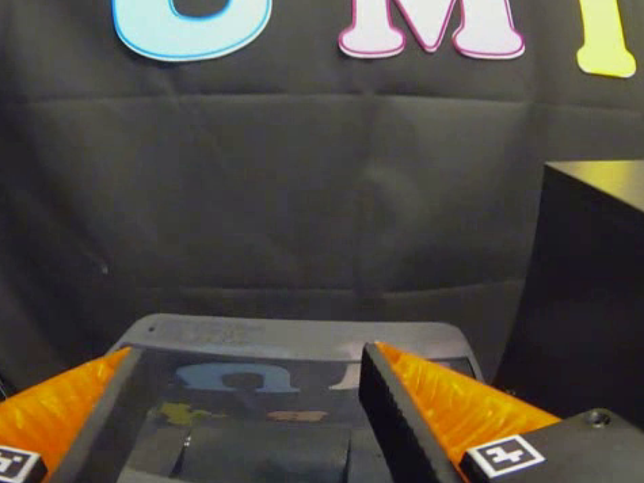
Depth reading at the surface at 255,240? Reply in plain English. I'd say 76.3 cm.
Which one's nearer, the surface at 346,276 or the surface at 186,71? Reply in plain English. The surface at 186,71.
How distant is the surface at 156,170 from the surface at 541,42? Reply in plain English. Looks like 76.6 cm.
What's the z-distance of the surface at 164,26 from the camera? Reply in plain English. I'd say 61.8 cm.
Please compute the straight-line distance between the surface at 255,240 and the surface at 346,276. Reply in plain English. Approximately 18.0 cm.
Are the camera and the surface at 156,170 separated by more than 30 cm? Answer yes or no. yes
